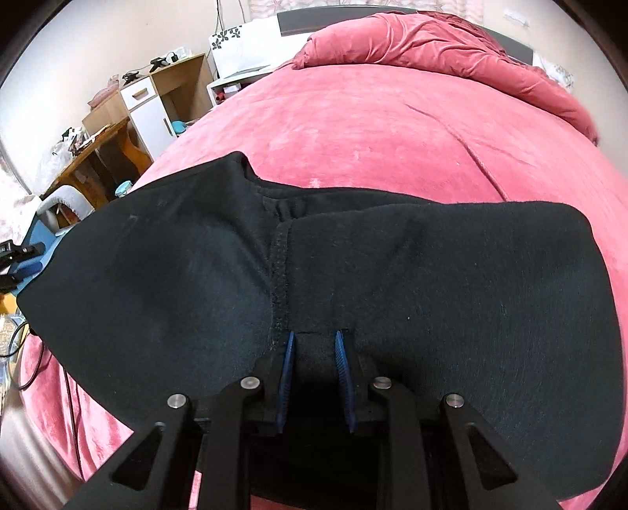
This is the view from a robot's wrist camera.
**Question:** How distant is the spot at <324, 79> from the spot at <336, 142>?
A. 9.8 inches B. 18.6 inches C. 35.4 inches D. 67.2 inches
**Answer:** B

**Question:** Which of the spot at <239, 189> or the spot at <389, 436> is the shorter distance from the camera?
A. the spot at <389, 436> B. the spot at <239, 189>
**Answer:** A

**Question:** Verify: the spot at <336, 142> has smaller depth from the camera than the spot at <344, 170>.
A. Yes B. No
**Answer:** B

